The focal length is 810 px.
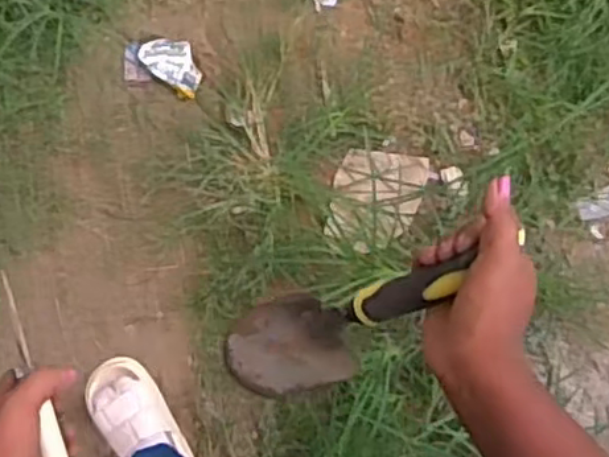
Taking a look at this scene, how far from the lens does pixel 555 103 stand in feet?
4.555

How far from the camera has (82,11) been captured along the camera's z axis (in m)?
1.435

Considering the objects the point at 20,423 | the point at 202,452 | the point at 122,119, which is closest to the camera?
the point at 20,423

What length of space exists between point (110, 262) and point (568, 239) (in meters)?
0.755

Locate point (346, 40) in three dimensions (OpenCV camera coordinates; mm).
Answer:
(75, -337, 1479)

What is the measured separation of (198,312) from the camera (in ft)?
4.233

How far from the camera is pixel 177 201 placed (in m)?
1.349

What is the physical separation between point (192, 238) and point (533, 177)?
1.853 feet

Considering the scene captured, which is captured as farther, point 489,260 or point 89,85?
point 89,85

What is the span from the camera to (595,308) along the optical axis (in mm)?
1312

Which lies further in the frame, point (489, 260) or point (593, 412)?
point (593, 412)

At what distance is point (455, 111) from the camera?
1414mm

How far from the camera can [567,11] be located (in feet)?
4.626

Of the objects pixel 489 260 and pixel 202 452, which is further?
pixel 202 452

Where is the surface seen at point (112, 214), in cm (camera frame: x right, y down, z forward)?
(-32.4, -2.4, 136.0)

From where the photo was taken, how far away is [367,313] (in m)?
0.558

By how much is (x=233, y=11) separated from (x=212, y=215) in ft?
1.278

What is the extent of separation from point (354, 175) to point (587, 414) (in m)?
0.528

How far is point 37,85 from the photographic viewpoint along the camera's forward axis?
54.20 inches

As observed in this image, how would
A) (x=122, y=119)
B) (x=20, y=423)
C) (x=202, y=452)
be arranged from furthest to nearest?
(x=122, y=119)
(x=202, y=452)
(x=20, y=423)

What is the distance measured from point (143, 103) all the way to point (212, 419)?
0.553 m

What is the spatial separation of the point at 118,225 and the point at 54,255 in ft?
0.384

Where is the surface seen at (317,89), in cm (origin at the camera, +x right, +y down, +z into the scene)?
(2.2, -24.0, 141.9)
